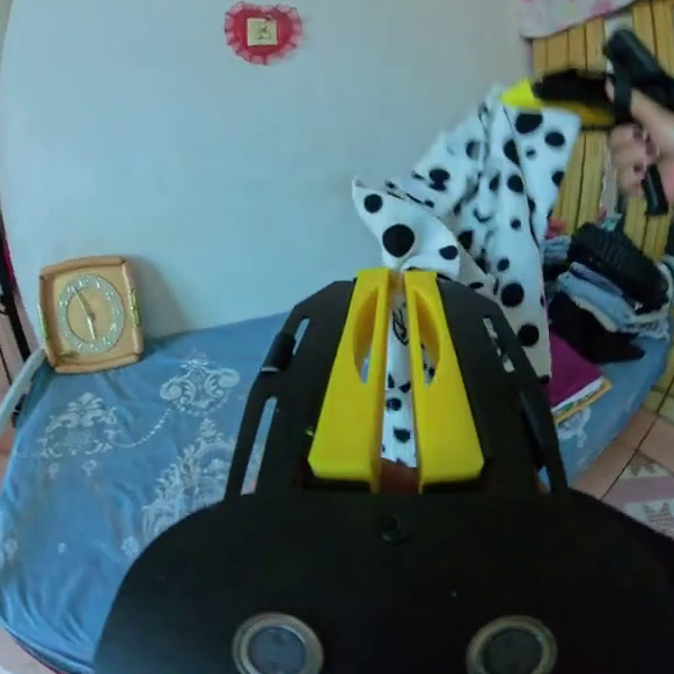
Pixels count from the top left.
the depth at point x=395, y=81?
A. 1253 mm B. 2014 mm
A
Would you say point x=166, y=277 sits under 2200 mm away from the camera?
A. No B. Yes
B
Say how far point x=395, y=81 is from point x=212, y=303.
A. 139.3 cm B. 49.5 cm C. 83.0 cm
A
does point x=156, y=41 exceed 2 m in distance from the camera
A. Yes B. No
B
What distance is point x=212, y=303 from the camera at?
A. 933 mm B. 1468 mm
B
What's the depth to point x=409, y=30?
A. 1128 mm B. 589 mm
A
